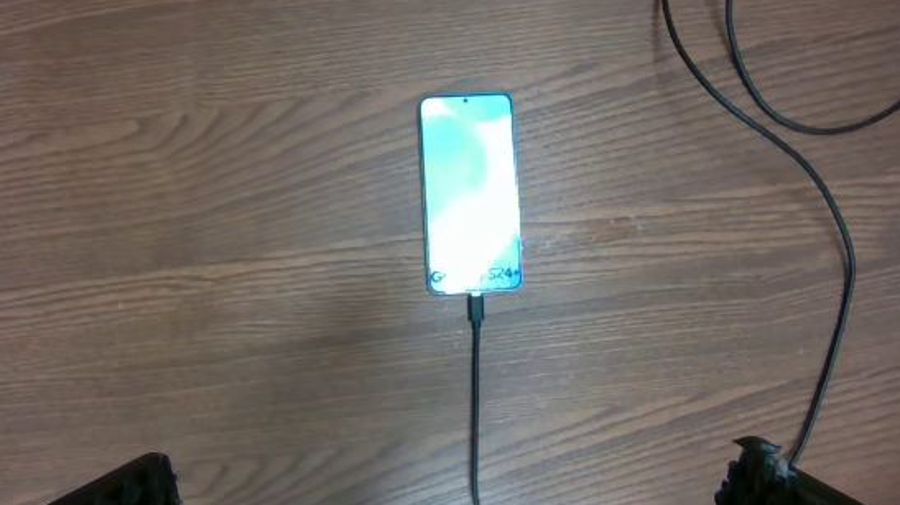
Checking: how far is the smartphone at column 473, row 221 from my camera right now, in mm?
approximately 426mm
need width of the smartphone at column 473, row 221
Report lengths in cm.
approximately 7.5cm
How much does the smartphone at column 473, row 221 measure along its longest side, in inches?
approximately 6.3in
